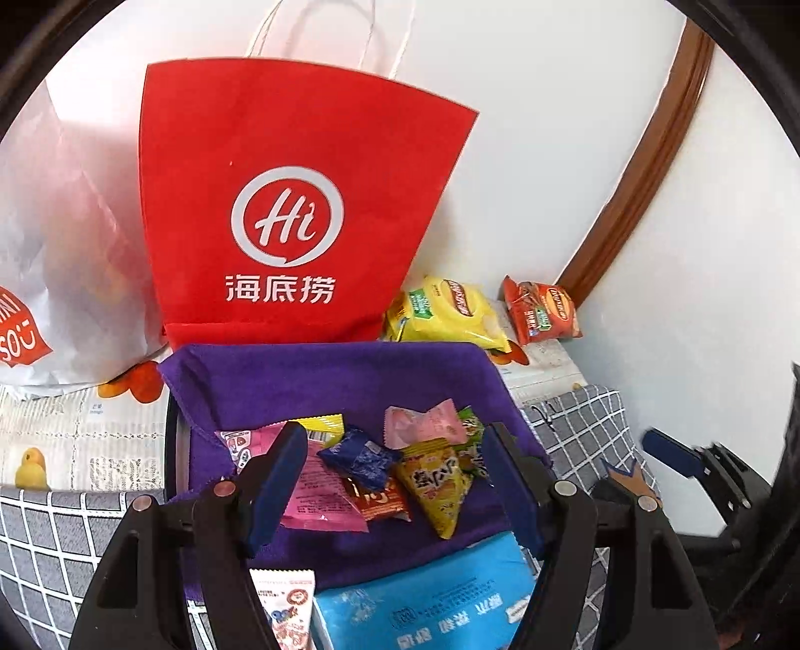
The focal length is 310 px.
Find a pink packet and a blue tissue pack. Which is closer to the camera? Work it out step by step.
Pink packet: pixel (406, 427), depth: about 27.0 cm
Blue tissue pack: pixel (468, 599), depth: about 14.5 cm
Depths: 14.5 < 27.0
Closer: blue tissue pack
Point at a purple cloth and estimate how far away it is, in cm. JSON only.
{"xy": [223, 387], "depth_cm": 25.0}
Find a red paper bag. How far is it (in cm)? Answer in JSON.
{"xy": [293, 183], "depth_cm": 18.0}
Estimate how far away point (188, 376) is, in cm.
21.9
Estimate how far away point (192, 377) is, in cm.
22.3
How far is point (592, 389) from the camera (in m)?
0.441
